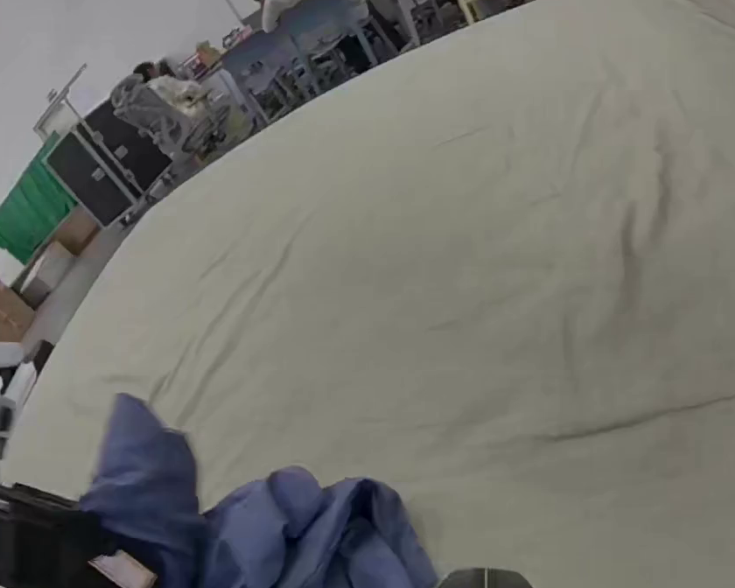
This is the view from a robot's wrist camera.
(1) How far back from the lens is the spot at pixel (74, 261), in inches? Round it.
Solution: 281 in.
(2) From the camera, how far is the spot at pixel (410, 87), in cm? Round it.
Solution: 96 cm.
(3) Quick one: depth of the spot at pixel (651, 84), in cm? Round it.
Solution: 50 cm.
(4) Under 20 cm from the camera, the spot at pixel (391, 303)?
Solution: Nope.
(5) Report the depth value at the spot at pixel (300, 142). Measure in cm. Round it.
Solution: 112 cm.
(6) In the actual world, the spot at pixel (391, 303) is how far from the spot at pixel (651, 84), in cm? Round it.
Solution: 41 cm.
